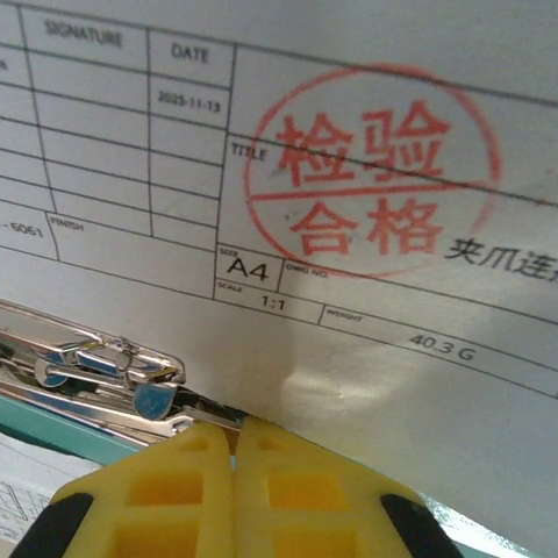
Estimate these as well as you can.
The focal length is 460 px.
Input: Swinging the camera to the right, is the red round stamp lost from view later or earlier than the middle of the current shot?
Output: Later.
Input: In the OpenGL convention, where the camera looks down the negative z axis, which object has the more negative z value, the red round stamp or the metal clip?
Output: The metal clip.
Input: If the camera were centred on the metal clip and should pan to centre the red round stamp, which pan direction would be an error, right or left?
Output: Left.
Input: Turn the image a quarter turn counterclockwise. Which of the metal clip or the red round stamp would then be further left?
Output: The red round stamp.
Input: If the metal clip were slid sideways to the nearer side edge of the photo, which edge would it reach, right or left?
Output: Left.
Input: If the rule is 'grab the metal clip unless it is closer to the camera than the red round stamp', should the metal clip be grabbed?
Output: Yes.
